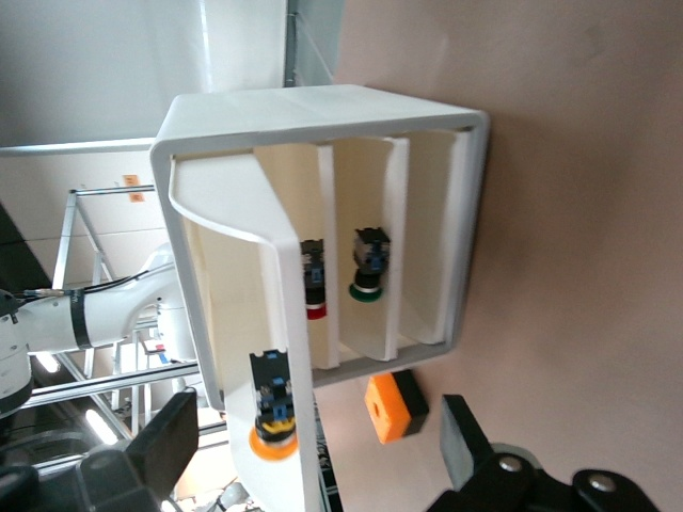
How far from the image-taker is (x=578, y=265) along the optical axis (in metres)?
0.312

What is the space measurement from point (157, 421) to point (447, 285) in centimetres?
37.5

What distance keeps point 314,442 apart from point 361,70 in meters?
0.586

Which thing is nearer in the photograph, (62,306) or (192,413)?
(192,413)

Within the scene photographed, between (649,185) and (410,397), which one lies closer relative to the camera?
(649,185)

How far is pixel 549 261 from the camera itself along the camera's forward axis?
13.39 inches

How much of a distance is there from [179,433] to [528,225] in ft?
1.050

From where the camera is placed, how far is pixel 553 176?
1.062ft

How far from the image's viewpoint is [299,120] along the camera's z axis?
1.160 feet

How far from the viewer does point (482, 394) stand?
1.500 ft

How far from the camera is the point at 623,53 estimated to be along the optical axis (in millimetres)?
259

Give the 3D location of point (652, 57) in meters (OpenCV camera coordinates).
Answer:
(0.182, -0.120, 0.243)

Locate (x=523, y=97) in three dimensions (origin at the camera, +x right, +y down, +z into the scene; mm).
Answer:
(149, -136, 344)

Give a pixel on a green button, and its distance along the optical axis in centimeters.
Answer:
[368,268], 43.3 centimeters

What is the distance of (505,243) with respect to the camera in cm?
38.9

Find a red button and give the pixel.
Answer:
(312, 289)

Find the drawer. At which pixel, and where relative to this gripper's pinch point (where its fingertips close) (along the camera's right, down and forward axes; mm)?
[289, 277], offset (-17, -54, 39)

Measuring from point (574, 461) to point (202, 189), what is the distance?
0.361m

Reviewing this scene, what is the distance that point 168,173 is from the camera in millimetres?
302

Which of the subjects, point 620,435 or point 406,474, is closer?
point 620,435
